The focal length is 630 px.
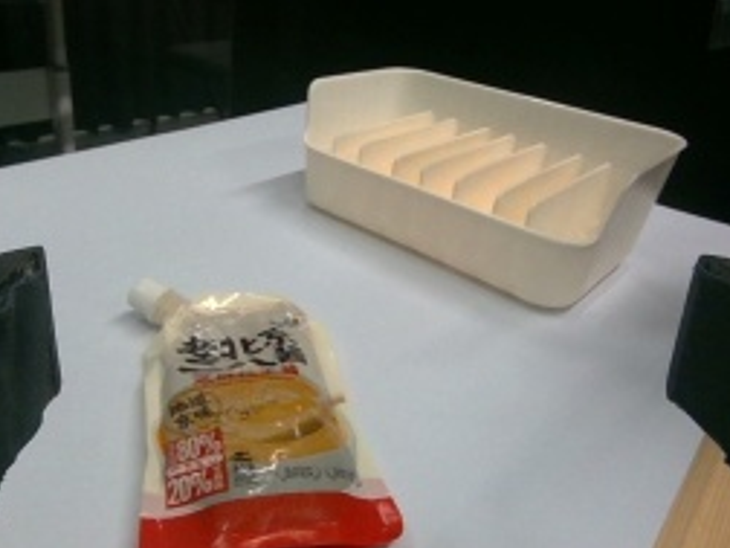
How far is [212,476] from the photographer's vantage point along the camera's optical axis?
22.5 centimetres

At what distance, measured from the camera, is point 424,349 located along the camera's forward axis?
1.121 feet

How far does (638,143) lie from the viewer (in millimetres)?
443

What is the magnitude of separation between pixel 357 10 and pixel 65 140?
1068 mm

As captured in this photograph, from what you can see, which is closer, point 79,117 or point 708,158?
point 708,158

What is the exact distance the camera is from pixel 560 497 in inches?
10.39

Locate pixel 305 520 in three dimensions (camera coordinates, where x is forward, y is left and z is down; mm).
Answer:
(217, 21, 84)

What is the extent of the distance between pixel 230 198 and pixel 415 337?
0.689ft

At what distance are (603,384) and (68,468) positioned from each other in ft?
0.84

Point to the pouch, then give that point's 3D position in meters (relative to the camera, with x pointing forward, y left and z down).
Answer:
[256, 436], at (0.242, 0.042, 0.063)

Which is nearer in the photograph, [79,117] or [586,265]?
[586,265]

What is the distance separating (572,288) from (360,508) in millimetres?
208

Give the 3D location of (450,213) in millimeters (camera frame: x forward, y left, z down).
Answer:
(392, -51, -38)

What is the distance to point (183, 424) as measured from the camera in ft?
0.80

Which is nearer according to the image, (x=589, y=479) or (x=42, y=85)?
(x=589, y=479)

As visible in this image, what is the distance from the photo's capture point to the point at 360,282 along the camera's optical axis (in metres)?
0.40

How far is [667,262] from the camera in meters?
0.48

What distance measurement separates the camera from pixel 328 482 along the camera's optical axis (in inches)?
9.16
